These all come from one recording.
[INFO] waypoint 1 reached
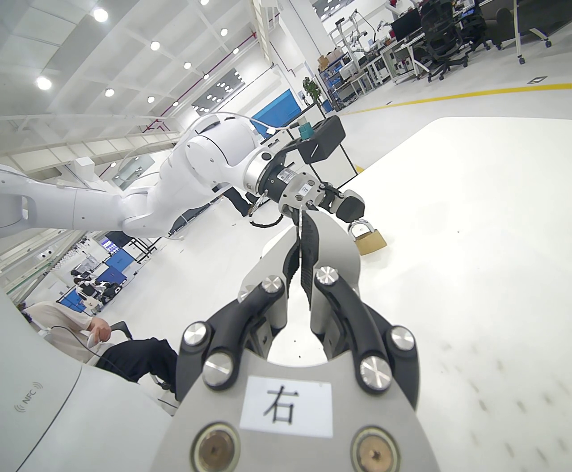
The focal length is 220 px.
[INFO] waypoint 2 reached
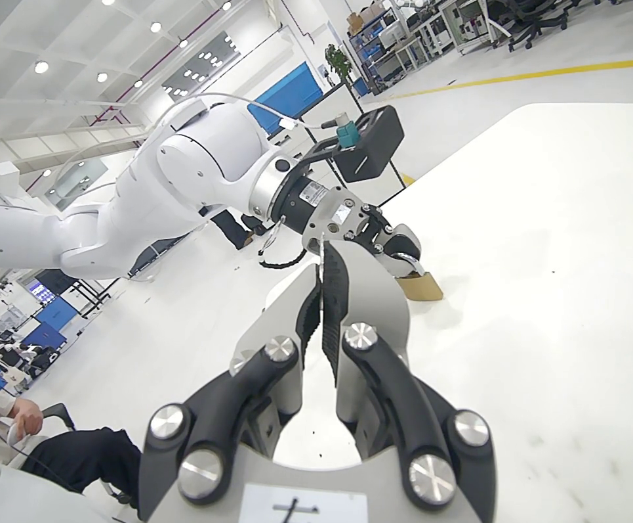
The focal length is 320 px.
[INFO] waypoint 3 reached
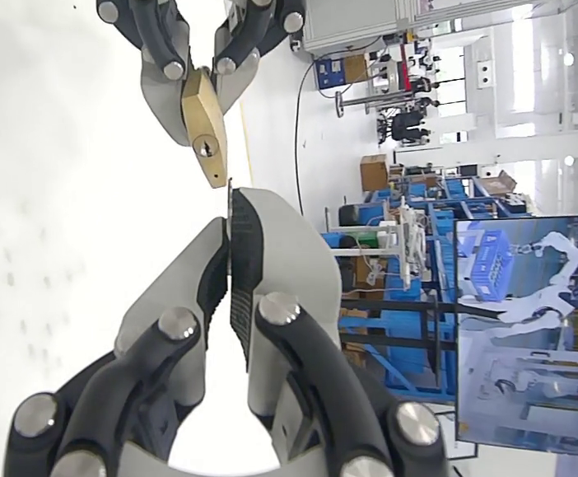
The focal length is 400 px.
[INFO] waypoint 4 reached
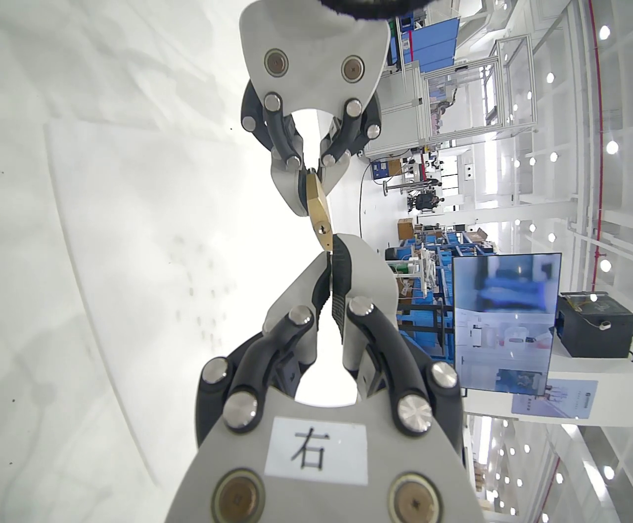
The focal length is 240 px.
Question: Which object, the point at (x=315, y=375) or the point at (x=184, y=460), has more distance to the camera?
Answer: The point at (x=315, y=375).

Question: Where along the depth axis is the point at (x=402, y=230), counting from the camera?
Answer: 20.2 feet.

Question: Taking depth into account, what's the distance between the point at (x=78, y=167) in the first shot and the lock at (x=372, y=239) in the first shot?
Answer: 20.5 feet.

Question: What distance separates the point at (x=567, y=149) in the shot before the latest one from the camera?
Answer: 19.9 feet.

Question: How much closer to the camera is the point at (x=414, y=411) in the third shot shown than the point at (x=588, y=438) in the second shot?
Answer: 0.3 feet.

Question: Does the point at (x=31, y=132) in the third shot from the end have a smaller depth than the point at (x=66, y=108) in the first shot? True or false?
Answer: False.

